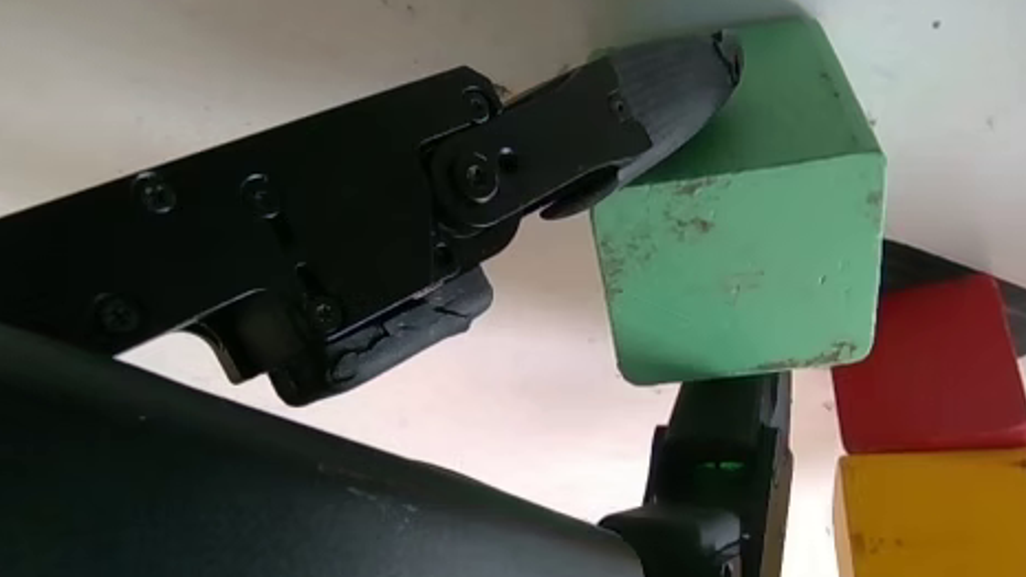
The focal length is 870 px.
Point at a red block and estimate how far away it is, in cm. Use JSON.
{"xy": [936, 384], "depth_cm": 22.4}
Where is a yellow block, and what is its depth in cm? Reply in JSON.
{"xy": [945, 536], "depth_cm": 20.9}
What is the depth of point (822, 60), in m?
0.15
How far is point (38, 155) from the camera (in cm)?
21.3
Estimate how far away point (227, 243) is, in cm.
8.0
